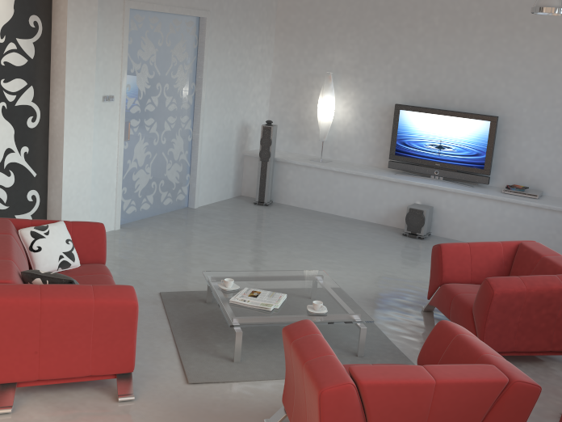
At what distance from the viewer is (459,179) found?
30.3 feet

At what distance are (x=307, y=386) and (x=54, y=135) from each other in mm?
4412

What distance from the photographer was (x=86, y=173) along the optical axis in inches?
289

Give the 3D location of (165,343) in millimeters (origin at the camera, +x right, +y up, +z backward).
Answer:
(-854, -977, -5381)

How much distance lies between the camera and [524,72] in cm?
885

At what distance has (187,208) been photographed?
9421 mm

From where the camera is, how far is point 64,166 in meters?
7.04

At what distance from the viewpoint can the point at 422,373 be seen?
3.56m

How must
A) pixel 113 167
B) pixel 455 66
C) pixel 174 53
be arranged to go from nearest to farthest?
pixel 113 167 → pixel 174 53 → pixel 455 66

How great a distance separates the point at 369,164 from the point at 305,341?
6383 millimetres

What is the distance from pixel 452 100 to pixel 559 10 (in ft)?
10.7

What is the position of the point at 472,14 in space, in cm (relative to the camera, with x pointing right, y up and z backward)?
(245, 252, -903)

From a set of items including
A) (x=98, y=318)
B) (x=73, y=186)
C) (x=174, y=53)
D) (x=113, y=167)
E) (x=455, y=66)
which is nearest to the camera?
(x=98, y=318)

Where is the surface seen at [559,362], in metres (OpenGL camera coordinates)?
(2.17, -1.18, -5.63)

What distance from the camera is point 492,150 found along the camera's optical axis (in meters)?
8.98

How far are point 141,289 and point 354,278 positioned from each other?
83.6 inches

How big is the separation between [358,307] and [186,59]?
4.56m

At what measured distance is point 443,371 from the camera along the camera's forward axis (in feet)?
11.8

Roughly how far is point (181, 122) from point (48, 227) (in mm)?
3720

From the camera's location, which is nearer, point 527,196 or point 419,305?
point 419,305

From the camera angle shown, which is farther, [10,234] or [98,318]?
[10,234]

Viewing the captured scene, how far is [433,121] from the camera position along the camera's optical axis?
30.4ft

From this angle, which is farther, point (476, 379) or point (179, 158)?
point (179, 158)
